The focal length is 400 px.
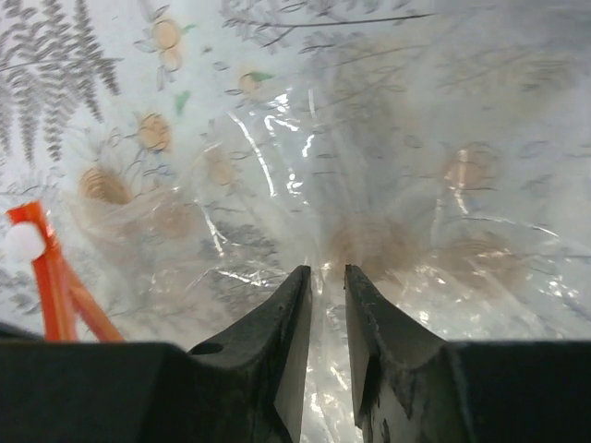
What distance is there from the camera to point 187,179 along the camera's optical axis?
193 millimetres

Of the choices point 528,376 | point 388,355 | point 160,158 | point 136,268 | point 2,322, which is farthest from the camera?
point 2,322

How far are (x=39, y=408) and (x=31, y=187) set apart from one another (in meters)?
0.255

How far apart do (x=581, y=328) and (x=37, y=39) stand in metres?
0.270

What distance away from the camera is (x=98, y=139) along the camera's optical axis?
0.686ft

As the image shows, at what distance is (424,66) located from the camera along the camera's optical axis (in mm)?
131

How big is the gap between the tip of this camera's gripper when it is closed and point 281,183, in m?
0.046

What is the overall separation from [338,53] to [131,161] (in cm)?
11.8

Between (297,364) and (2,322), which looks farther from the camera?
(2,322)

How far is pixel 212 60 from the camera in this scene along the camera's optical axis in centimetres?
16.6

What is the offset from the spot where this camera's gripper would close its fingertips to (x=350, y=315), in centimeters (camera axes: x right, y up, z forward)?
(0.9, -1.6, 0.2)

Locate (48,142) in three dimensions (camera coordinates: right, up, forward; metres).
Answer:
(-0.133, 0.043, 0.226)

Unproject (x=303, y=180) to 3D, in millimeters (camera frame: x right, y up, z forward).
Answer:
(4, 17, 166)

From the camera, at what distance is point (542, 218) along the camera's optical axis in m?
0.130

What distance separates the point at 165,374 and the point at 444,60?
130mm

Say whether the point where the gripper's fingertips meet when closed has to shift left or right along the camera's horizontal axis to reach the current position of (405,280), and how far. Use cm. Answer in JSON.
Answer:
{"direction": "right", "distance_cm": 3.3}

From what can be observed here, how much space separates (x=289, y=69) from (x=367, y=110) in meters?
0.034

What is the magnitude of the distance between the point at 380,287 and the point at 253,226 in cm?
6.4

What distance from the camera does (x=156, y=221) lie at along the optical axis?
21.1cm

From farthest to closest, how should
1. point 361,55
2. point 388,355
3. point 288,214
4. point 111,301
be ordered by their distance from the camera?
point 111,301, point 288,214, point 361,55, point 388,355

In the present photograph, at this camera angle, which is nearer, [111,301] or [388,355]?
[388,355]

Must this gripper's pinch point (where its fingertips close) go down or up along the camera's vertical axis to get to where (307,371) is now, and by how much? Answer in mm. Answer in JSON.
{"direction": "down", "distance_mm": 56}

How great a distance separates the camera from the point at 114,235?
22.9cm

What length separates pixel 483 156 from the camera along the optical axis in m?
0.132

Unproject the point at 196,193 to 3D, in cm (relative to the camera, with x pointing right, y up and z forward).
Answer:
(-4.6, 1.3, 19.3)

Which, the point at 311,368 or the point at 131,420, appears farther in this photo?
the point at 311,368

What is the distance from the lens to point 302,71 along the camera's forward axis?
15.1 cm
